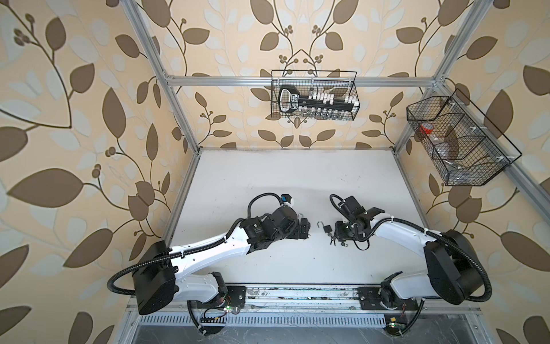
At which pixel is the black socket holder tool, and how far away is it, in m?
(325, 105), 0.836 m
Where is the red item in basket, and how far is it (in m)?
(425, 127), 0.888 m
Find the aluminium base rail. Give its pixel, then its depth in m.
(265, 306), 0.739 m
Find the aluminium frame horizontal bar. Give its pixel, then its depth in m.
(171, 81), 0.929 m
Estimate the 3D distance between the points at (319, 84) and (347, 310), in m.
0.893
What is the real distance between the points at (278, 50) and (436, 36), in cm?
61.6
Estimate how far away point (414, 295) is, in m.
0.574
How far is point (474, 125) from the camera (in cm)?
71.8
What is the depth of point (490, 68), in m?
0.708
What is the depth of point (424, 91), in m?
0.982
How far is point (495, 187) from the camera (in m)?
0.689
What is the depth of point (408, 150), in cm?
118.5
